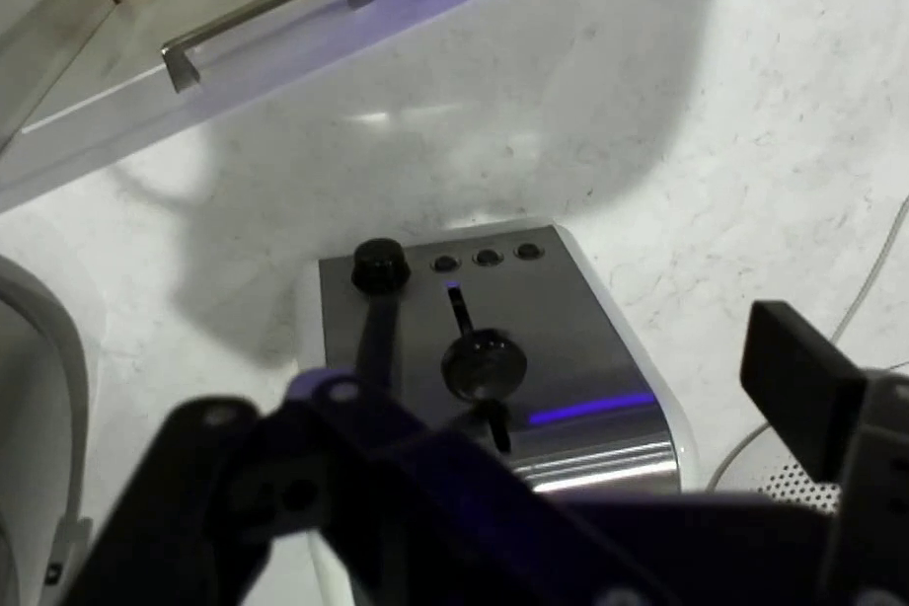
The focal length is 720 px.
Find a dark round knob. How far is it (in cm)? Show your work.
Pixel: (381, 271)
Endpoints: (353, 266), (409, 266)
Apparent size = 409 - 353 = 56 px
Physical size: about 2.7 cm
Distance from the camera = focal length * physical size / apparent size = 720 * 2.7 / 56 = 34.7 cm
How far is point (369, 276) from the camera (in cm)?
35.0
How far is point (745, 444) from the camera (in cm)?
57.7
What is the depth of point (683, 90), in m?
0.398
